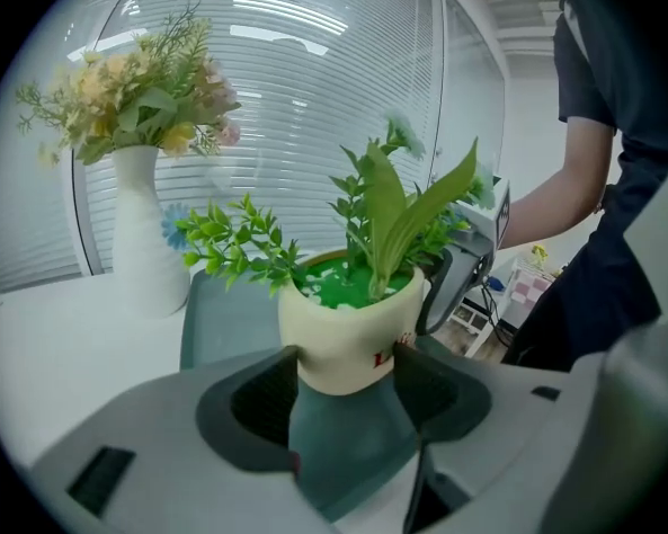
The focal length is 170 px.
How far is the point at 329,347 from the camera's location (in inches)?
3.70

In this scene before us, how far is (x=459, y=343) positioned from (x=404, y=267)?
1352 mm

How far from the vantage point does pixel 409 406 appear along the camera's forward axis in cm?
6.7

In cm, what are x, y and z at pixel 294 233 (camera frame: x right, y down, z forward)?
(-9.8, -8.2, 41.0)

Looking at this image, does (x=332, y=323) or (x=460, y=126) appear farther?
(x=460, y=126)

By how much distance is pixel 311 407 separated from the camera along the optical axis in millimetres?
105

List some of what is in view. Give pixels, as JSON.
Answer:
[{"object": "pale blue daisy", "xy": [176, 228]}]

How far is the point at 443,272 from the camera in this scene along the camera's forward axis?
0.12m

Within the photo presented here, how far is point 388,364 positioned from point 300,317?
2.57 inches

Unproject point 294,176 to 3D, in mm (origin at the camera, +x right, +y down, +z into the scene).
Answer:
(-91, -205, 352)

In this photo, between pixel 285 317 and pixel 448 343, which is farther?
pixel 448 343

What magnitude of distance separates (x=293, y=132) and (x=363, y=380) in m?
0.43

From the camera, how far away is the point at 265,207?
35.4 cm

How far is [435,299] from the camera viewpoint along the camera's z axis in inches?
4.47

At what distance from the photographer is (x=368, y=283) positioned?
10.3cm

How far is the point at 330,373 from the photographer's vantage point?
0.09m

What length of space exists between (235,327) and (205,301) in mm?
70
